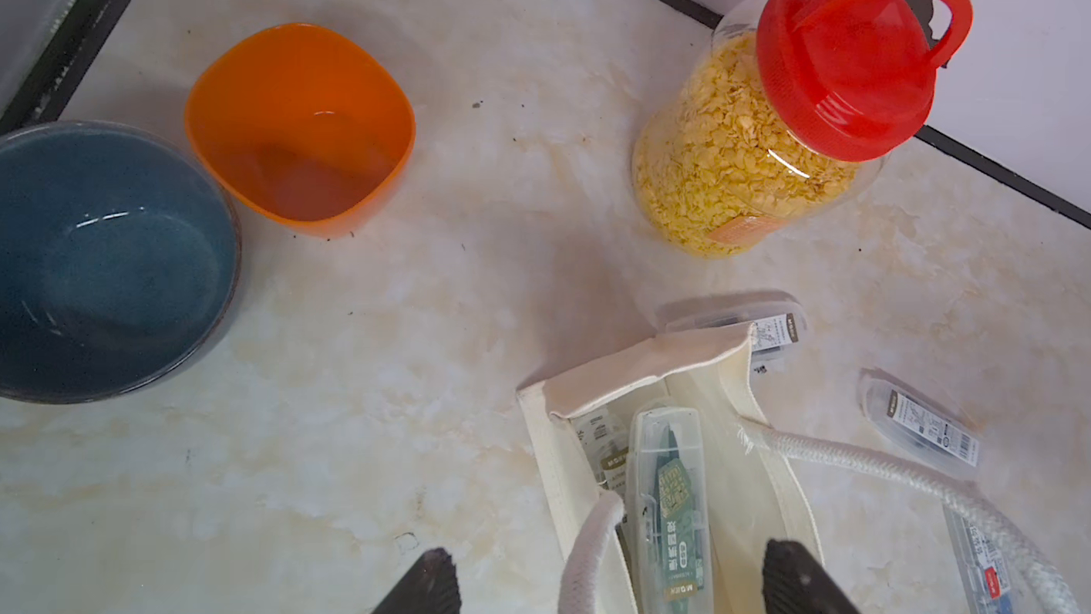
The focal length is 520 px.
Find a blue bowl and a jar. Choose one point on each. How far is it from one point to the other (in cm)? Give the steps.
Blue bowl: pixel (68, 266), depth ≈ 31.0 cm
Jar: pixel (808, 89), depth ≈ 27.2 cm
Gap in the image plane ≈ 43.8 cm
Depth gap = 31.0 − 27.2 = 3.8 cm
Straight-line distance = √(gap in the image plane² + depth gap²) = √(43.8² + 3.8²) = 44.0 cm
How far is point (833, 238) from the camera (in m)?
0.506
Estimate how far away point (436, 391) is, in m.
0.369
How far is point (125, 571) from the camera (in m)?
0.301
